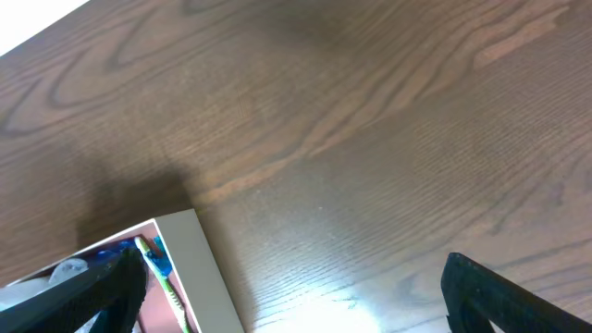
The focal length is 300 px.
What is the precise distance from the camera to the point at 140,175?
408 millimetres

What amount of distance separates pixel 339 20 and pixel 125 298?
38.3 centimetres

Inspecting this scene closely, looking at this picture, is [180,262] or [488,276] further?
[180,262]

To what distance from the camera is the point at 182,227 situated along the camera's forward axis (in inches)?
13.81

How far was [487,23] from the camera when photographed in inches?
13.92

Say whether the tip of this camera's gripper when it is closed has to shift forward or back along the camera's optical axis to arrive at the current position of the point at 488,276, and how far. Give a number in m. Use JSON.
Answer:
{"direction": "back", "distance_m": 0.019}

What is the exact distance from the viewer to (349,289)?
0.363 metres

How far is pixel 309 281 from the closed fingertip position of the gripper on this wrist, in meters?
0.297

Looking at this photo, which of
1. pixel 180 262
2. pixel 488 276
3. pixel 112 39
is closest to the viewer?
pixel 488 276

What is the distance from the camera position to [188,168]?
15.69 inches

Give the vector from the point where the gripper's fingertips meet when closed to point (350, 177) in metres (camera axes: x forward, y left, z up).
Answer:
(0.274, -0.070, 0.020)

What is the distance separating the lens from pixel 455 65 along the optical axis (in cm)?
35.7

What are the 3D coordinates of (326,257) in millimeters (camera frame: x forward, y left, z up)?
(368, -41, -114)

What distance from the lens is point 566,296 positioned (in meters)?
0.331

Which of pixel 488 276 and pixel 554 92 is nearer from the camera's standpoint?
pixel 488 276

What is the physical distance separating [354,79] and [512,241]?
0.264 meters

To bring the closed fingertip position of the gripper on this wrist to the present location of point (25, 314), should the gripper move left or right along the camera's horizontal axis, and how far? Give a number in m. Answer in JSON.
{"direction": "left", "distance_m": 0.051}

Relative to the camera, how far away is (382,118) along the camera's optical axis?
0.366 metres

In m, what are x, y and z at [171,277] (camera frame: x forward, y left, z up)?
(0.389, 0.158, -0.147)

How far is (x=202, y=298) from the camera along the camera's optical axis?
0.327 metres

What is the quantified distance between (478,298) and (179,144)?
1.266 ft

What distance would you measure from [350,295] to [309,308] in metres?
0.053

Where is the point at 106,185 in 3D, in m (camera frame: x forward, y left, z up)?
(0.414, 0.259, -0.028)

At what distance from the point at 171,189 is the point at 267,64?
20.9 cm

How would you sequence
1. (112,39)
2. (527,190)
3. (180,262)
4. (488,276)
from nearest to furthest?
(488,276) < (180,262) < (527,190) < (112,39)

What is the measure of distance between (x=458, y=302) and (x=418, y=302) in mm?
309

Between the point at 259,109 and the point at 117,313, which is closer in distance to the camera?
the point at 117,313
